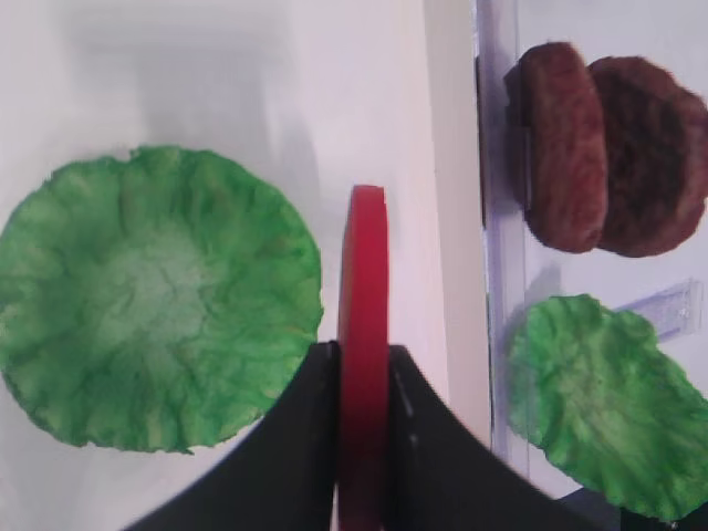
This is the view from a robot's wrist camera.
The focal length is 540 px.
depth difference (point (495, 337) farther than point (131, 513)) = 2 in.
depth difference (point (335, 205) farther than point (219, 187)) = 2 in.
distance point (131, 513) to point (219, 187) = 6 in.
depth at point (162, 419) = 8 in.
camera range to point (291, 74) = 9 in.
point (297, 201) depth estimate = 9 in.
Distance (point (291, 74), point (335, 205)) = 2 in.
